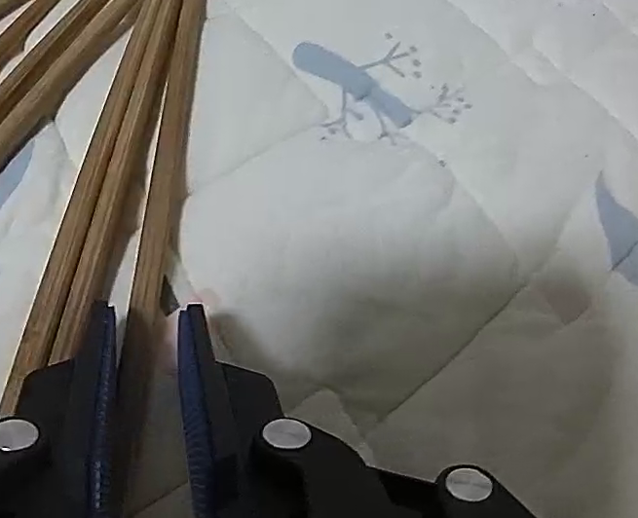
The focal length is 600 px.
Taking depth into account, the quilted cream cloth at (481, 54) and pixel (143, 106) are 12 centimeters apart.
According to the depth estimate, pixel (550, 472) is 13 centimeters from the camera.
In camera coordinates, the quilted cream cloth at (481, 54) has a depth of 20 centimeters.
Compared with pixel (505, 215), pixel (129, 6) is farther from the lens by 3 centimeters.
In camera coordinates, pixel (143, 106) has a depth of 17 centimeters.
